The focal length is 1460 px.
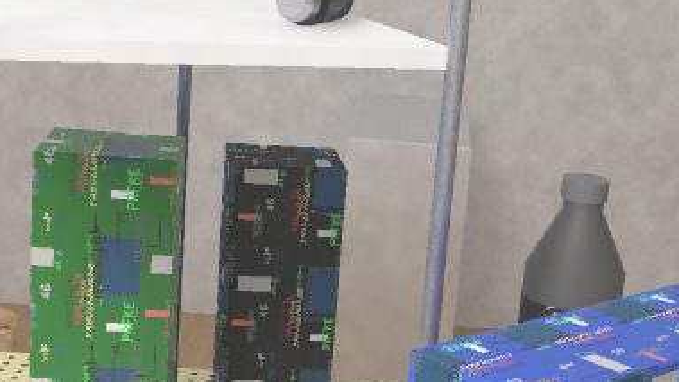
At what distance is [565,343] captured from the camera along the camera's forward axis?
520mm

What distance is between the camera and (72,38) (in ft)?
1.729

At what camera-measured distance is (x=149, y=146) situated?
82.1cm

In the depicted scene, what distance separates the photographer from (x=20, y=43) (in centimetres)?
51.8

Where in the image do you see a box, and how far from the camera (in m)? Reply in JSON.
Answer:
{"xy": [103, 314], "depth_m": 0.808}
